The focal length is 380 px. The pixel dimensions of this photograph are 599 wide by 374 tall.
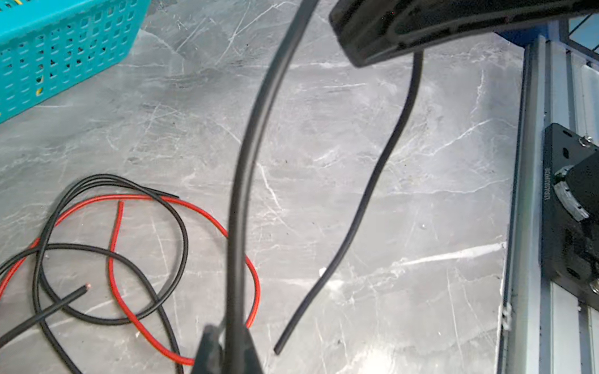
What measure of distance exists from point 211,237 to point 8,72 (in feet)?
0.526

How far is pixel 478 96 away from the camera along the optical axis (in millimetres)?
468

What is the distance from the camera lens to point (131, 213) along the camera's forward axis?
24.3 centimetres

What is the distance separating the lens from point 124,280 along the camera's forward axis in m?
0.223

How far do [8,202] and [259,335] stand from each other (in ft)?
0.570

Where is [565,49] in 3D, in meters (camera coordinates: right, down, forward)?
(0.375, -0.192, 0.610)

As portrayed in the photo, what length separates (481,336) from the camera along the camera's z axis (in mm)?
304

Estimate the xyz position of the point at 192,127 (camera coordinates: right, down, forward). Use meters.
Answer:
(-0.088, -0.045, 0.296)

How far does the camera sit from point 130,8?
244 millimetres

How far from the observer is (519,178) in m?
0.418

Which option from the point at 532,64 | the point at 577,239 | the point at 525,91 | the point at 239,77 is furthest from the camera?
the point at 532,64

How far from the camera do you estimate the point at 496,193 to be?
38.9cm

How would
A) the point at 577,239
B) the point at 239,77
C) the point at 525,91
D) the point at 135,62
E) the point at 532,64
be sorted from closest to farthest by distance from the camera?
1. the point at 135,62
2. the point at 239,77
3. the point at 577,239
4. the point at 525,91
5. the point at 532,64

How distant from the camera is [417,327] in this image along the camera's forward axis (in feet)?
0.944

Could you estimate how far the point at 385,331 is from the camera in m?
0.277

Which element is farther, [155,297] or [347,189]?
[347,189]

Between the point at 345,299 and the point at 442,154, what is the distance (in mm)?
184

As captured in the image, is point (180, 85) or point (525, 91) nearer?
point (180, 85)

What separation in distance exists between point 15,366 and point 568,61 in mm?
705

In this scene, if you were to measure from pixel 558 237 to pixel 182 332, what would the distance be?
32.2 centimetres

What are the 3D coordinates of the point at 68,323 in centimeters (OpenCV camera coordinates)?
(-12.8, 7.1, 20.1)

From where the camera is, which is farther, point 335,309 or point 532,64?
point 532,64

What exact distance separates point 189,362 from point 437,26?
18.4 centimetres
